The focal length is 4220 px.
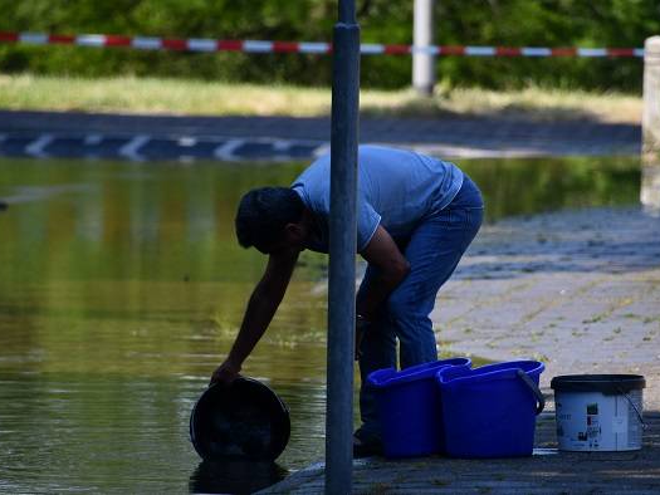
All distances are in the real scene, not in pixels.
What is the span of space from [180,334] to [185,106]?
39209 mm

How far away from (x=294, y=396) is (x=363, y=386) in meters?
2.74

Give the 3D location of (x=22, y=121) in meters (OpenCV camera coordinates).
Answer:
(-4.03, -1.65, 55.20)

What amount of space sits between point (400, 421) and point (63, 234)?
17.5 metres

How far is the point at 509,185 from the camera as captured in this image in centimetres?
4111

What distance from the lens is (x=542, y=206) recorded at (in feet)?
120

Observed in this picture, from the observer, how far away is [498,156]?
48.8 metres

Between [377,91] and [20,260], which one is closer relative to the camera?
[20,260]

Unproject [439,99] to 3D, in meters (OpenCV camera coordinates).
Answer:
(1.61, -2.17, 62.02)

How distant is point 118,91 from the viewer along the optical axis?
210 feet

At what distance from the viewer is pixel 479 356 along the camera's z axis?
19.9 metres

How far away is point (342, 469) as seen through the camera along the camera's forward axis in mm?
12656

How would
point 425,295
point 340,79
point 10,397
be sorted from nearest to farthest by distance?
point 340,79 < point 425,295 < point 10,397

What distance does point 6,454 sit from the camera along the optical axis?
15582mm

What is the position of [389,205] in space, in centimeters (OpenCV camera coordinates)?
(21, -15, 1487)

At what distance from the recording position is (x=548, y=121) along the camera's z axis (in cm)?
5897

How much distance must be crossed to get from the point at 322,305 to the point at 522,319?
6.96 ft

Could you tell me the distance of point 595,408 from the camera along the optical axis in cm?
1452

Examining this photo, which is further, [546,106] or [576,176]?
[546,106]

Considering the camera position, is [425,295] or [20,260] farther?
[20,260]

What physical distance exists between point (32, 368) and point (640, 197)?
18.8m

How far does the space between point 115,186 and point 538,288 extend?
15882mm

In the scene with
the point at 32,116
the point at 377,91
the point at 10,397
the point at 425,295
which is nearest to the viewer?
the point at 425,295
